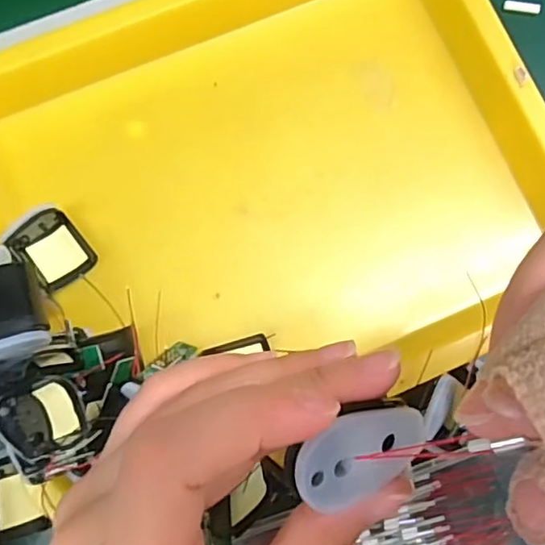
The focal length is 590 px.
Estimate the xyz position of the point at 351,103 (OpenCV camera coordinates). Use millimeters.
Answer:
(50, -105, 356)

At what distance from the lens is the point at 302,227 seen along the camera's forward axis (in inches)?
13.69

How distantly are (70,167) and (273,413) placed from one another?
27.5 cm

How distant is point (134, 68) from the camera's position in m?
0.37

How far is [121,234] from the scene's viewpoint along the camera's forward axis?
0.35 metres

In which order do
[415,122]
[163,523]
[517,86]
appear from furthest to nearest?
[415,122]
[517,86]
[163,523]

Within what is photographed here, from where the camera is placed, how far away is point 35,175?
35.3 cm

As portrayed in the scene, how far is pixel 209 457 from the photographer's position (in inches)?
4.79

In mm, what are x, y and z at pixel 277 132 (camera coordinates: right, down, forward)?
(4, -86, 357)

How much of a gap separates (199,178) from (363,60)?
125 millimetres

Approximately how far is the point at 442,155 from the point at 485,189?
0.110 feet

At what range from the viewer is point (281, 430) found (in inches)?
5.02

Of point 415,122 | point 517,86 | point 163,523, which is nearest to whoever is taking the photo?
point 163,523

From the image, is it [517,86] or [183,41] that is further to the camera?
[183,41]

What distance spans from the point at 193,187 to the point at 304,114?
8.1cm

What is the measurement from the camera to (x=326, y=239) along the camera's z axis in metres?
0.35

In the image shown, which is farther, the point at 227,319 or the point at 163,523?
the point at 227,319

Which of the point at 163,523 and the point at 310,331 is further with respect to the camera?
the point at 310,331

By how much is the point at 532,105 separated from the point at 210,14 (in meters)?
0.20

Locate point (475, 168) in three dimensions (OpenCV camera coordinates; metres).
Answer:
(0.123, -0.063, 0.343)

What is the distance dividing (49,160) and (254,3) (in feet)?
0.52

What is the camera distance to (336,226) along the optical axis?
0.35 meters

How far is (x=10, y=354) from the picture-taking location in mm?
291
